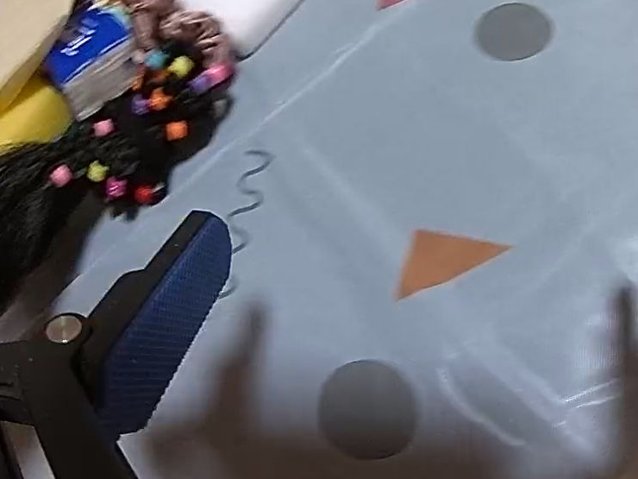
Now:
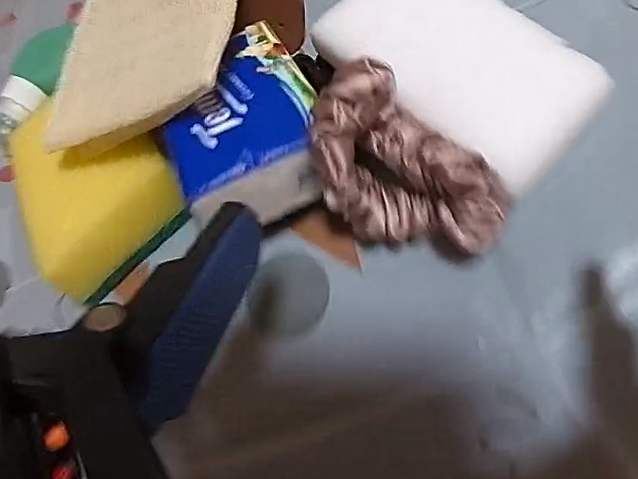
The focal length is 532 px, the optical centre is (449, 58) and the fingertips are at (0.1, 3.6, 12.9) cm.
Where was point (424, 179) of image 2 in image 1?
[191, 40]
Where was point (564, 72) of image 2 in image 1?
out of view
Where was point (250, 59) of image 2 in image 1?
[95, 9]
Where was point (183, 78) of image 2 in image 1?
[51, 20]
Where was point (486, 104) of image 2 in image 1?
out of view
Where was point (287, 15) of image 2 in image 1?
out of view
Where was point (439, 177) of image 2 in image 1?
[195, 31]
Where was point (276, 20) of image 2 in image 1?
out of view
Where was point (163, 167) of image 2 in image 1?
[50, 90]
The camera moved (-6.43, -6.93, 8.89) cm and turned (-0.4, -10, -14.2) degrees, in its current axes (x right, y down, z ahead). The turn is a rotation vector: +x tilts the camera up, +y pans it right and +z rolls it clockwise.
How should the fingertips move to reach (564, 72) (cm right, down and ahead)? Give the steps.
Match in image 1: out of view, so can't triangulate
Depth ≈ 17.2 cm
Right of the camera = (x − centre x) × depth / focal length = (564 − 449) × 17.2 / 532 = 3.7 cm
Down from the camera = (y − centre y) × depth / focal length = (72 − 58) × 17.2 / 532 = 0.5 cm
From the fingertips = (right, down, depth) − fingertips = (3.7, 0.5, 17.2) − (0.1, 3.6, 12.9) = (3.6, -3.1, 4.3) cm
Would closing now pinch that exact spot? no
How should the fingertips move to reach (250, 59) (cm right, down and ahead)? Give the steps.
Match in image 1: (95, 9)
Lens distortion: too large to triangulate
Depth ≈ 17.8 cm
Right of the camera ≈ -7.0 cm
Down from the camera ≈ 0.0 cm
From the fingertips = (right, down, depth) − fingertips = (-7.0, 0.0, 17.8) − (0.1, 3.6, 12.9) = (-7.1, -3.6, 4.9) cm
Would closing now pinch that exact spot? no
